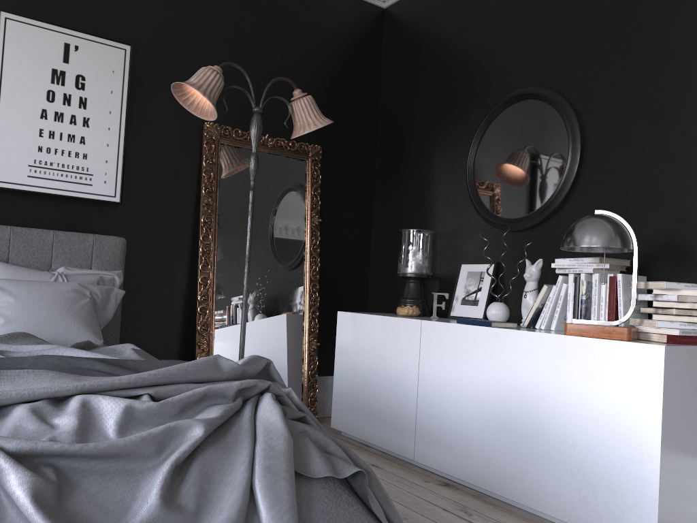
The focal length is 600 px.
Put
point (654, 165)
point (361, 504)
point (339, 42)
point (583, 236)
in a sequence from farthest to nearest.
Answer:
point (339, 42), point (654, 165), point (583, 236), point (361, 504)

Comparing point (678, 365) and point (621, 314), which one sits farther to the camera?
point (621, 314)

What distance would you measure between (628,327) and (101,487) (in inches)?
86.7

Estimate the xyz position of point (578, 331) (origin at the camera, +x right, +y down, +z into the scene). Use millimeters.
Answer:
(1052, 267, 2755)

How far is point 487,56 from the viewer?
4224mm

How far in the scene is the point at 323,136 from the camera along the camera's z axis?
16.2 ft

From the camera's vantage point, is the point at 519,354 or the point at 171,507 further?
the point at 519,354

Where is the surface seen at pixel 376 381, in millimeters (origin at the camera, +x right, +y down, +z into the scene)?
(185, 708, 3953)

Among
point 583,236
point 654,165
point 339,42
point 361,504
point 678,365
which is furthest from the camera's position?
point 339,42

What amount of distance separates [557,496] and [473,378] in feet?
2.37

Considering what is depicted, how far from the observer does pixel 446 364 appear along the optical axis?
3423 millimetres

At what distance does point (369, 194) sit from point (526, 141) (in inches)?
65.6

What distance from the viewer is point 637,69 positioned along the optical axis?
3.29 meters

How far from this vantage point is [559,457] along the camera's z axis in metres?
2.77

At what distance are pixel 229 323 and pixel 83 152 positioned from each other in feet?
4.88

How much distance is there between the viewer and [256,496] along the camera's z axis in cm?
154

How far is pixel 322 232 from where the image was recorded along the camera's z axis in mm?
4941

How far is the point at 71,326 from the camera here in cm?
315

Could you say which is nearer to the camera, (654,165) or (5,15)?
(654,165)

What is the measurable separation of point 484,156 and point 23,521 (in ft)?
11.6

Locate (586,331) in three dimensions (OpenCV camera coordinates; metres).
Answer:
(1.08, 0.26, 2.73)

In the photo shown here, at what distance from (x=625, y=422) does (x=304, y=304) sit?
2.66 meters

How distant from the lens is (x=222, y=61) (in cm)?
445
